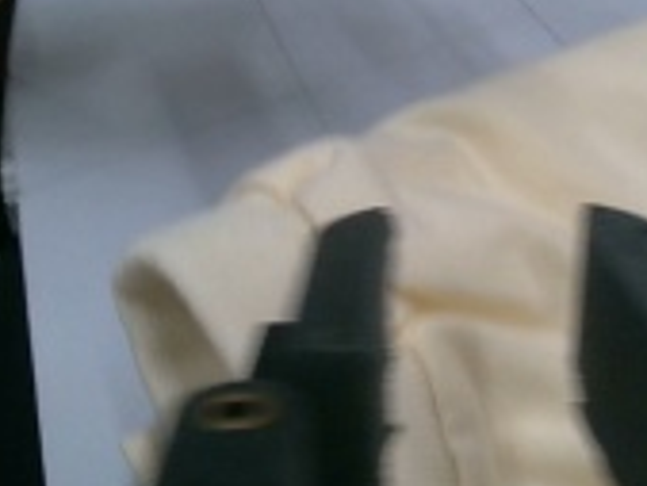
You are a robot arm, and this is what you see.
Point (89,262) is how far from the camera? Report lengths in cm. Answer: 27.6 cm
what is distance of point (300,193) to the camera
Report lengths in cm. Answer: 18.1 cm
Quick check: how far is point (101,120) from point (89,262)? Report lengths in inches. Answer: 2.8 in
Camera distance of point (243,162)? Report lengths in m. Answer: 0.292 m
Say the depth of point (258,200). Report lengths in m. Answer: 0.178 m
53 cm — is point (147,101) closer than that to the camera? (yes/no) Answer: yes
